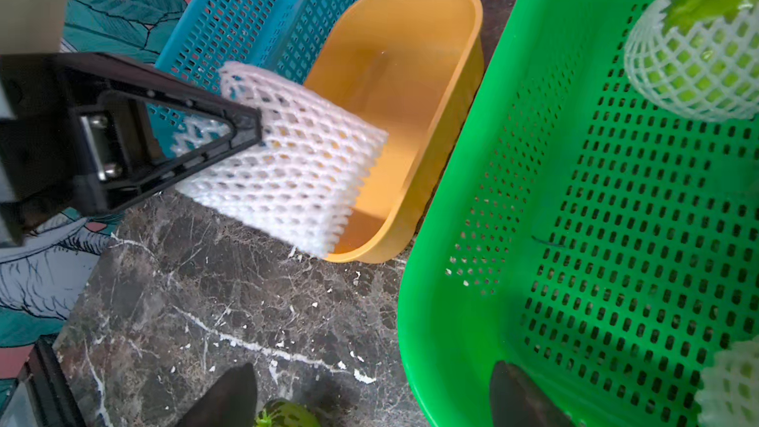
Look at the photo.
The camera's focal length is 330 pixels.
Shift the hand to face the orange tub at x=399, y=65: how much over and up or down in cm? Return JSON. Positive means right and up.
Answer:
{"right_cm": 3.2, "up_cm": 4.4}
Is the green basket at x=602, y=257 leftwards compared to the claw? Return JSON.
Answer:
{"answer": false}
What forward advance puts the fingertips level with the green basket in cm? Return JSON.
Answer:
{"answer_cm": 11.4}
